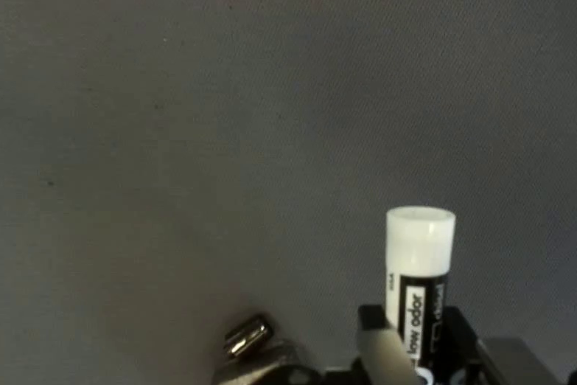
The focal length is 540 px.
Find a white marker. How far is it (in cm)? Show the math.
Position in the image: (420, 226)
Edge pixels: (386, 294), (444, 300)
Apparent size = √((444 − 386)² + (300 − 294)²) = 58 px
Physical size ≈ 1.6 cm
Distance from the camera = focal length × physical size / apparent size = 540 × 1.6 / 58 = 14.9 cm
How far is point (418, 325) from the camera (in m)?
0.15
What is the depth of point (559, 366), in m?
0.33
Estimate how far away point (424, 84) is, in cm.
27.7
